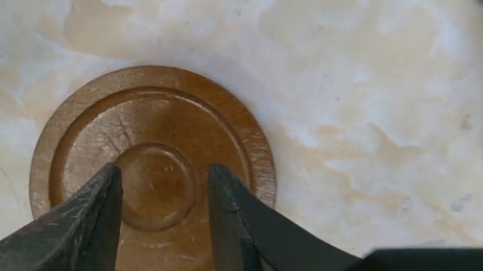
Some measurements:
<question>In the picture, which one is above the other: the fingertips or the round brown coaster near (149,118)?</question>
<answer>the round brown coaster near (149,118)</answer>
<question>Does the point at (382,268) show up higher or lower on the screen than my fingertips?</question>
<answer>lower</answer>
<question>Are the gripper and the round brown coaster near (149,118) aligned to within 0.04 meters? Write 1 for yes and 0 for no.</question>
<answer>1</answer>
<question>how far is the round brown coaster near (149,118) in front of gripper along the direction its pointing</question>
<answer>4.5 centimeters</answer>
